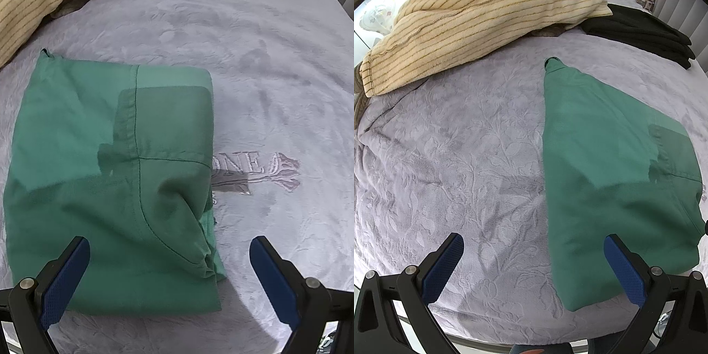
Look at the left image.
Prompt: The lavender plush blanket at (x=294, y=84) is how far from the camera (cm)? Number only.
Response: 25.1

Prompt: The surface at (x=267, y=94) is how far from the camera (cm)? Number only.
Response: 24.9

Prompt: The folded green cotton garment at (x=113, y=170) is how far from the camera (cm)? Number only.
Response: 21.0

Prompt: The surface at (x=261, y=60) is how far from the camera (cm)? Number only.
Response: 25.9

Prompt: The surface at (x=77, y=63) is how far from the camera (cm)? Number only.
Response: 25.3

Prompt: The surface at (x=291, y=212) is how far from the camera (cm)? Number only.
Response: 21.6

